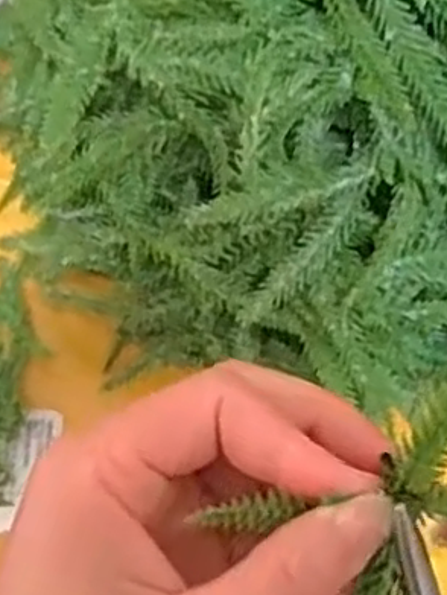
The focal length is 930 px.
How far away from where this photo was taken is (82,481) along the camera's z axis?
7.56 inches

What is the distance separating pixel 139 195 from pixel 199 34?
0.259ft

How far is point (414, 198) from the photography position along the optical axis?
1.105 ft

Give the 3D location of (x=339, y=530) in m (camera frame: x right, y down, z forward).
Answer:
(0.024, 0.049, 0.190)

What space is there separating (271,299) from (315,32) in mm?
93

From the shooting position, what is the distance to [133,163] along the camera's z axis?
38.5cm

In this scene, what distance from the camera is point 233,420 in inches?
7.71

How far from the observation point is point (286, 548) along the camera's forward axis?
18.7 centimetres

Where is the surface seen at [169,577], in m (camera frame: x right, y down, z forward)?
(-0.011, 0.059, 0.193)

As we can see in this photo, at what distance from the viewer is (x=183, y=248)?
37.5 cm

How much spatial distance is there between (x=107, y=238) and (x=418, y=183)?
0.14 meters

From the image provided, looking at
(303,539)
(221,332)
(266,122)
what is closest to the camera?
(303,539)

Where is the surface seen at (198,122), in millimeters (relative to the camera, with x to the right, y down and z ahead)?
(-9, -63, 350)

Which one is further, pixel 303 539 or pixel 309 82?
pixel 309 82

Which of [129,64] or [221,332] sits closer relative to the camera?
[129,64]

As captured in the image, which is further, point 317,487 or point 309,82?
point 309,82

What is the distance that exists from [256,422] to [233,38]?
176mm

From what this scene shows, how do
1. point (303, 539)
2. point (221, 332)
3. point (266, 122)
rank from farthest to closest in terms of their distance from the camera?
1. point (221, 332)
2. point (266, 122)
3. point (303, 539)

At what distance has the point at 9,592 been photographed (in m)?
0.19

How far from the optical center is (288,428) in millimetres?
197

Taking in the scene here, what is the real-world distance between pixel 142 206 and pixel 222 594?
0.23 metres

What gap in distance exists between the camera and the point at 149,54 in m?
0.34

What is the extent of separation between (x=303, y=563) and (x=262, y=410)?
0.110 ft
